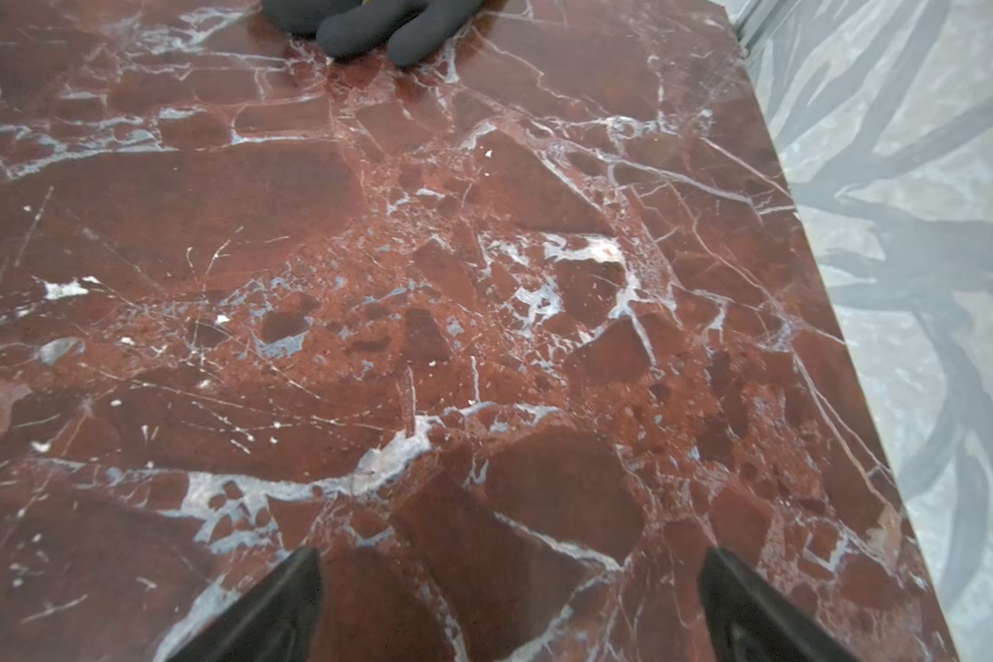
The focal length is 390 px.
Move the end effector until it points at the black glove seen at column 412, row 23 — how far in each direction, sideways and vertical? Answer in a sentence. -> Shift it 2.4 inches to the left and 5.6 inches up.
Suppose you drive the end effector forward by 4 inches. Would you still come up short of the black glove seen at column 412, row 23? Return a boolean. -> true
